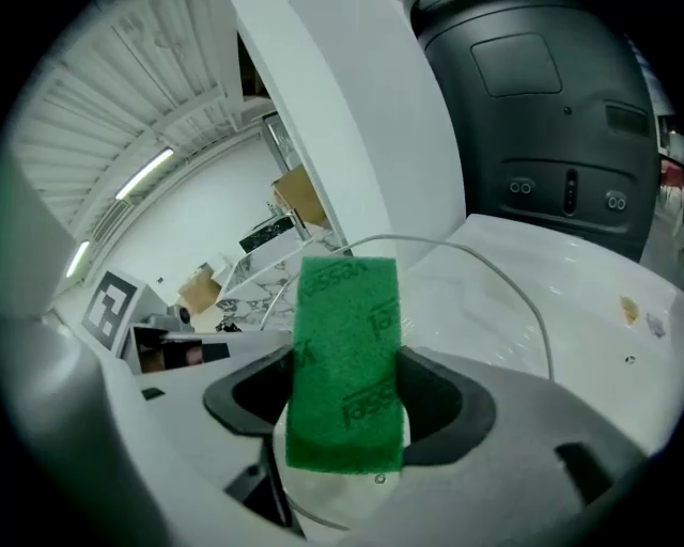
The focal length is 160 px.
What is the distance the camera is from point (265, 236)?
47.16 inches

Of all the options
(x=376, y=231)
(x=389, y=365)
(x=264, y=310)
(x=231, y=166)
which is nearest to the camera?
(x=389, y=365)

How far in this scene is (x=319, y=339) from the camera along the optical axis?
103 millimetres

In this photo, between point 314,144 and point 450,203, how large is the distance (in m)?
0.304

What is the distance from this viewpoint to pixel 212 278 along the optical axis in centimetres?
293.3

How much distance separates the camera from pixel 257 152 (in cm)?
272.5

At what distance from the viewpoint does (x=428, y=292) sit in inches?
8.20

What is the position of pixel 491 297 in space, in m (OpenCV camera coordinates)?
(0.205, 0.040, 0.174)

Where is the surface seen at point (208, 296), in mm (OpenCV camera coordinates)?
(-2751, 571, 2735)

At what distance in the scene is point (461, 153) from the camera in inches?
11.62

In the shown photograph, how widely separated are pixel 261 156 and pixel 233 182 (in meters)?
0.793

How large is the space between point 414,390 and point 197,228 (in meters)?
4.303

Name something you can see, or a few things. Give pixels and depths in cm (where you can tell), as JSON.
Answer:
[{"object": "glass", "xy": [461, 310]}, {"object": "sponge", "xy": [343, 354], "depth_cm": 10.0}]

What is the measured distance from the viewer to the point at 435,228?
284 millimetres

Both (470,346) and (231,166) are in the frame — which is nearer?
(470,346)

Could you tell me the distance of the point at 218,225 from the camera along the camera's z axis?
2919 mm

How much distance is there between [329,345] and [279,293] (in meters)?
0.436

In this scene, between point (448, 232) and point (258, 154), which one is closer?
point (448, 232)
